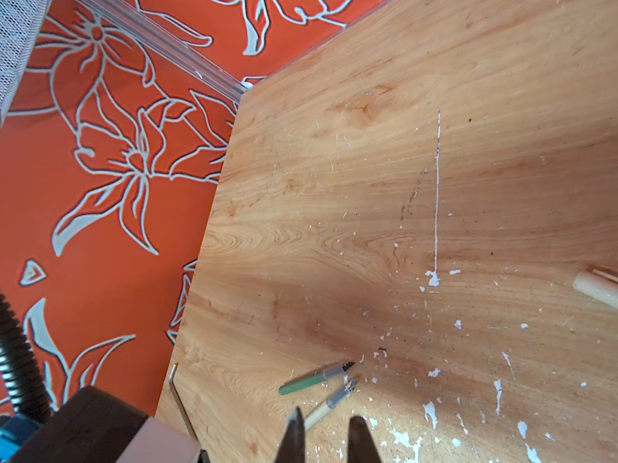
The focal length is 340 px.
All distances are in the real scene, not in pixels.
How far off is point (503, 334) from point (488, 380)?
0.035m

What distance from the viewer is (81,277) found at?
0.652 meters

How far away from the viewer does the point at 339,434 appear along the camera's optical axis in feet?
1.100

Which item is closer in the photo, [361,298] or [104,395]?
[104,395]

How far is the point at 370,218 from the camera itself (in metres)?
0.389

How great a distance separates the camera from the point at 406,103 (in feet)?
1.308

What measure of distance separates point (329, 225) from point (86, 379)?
0.564m

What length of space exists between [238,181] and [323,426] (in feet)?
1.546

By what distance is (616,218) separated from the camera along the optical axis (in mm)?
216

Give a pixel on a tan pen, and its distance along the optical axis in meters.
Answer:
(328,401), 0.342 meters

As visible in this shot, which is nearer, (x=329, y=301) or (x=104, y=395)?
(x=104, y=395)

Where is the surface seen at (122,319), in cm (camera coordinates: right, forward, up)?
(-37.2, 69.3, -16.8)

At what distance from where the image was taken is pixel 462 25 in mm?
367

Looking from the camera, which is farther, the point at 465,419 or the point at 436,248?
the point at 436,248

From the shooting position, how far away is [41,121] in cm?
62.6

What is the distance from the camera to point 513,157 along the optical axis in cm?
28.2

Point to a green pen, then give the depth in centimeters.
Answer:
(314, 376), 37.0 centimeters

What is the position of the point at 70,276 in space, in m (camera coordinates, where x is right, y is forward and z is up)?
(-0.438, 0.642, -0.079)

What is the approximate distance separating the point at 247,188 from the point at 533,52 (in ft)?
1.603
